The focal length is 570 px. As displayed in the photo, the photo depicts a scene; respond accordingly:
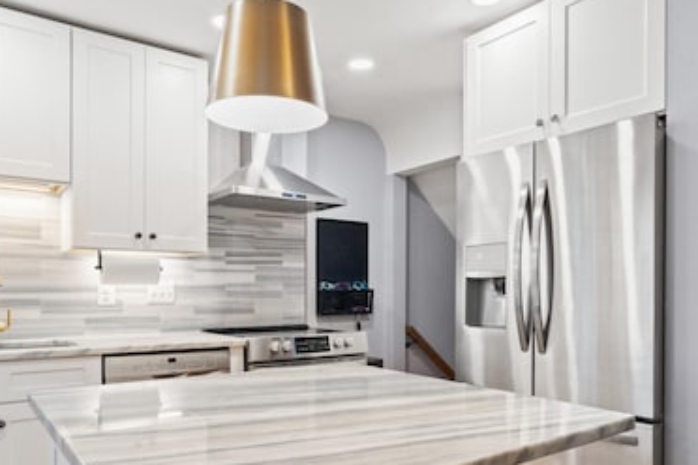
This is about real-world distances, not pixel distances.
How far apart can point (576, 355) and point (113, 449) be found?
1.83m

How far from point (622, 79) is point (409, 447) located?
1.87 metres

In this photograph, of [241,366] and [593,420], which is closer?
[593,420]

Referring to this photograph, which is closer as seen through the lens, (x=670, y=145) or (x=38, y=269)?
(x=670, y=145)

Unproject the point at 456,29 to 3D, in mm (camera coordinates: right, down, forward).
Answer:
(550, -1035, 2992)

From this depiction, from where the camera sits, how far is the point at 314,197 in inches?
138

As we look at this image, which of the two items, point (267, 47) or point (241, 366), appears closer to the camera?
point (267, 47)

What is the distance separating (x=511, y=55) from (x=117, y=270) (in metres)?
2.34

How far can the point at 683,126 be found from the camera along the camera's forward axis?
209 centimetres

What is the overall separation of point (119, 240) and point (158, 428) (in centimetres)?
203

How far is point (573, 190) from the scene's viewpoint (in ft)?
7.60

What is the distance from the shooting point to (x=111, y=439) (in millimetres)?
1047

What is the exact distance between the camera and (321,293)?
4135 millimetres

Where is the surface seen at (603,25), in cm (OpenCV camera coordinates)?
(103, -83, 238)

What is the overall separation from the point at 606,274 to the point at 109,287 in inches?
100

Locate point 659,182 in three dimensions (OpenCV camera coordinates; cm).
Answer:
(113, -18, 210)

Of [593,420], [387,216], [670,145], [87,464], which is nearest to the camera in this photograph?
[87,464]

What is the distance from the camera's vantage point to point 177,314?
3.43 m

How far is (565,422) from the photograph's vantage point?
1.22 metres

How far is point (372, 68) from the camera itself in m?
3.55

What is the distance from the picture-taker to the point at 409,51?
10.8ft

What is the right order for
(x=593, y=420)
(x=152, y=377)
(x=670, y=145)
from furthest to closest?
(x=152, y=377), (x=670, y=145), (x=593, y=420)

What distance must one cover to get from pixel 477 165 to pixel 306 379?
146cm
